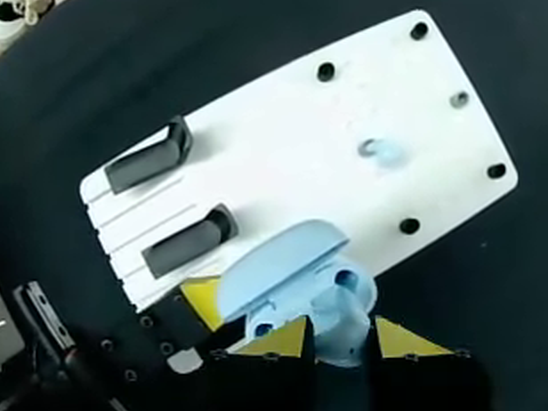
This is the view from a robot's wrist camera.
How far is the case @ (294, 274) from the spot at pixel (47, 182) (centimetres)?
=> The distance is about 24.9 cm.
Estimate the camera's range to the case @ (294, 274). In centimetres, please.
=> Looks like 11.7 cm.
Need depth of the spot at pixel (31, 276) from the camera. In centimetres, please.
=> 27.0 cm or so.
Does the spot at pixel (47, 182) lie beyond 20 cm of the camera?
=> yep
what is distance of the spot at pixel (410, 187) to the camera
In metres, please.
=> Approximately 0.246 m.
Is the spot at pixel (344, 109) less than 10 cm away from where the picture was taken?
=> nope
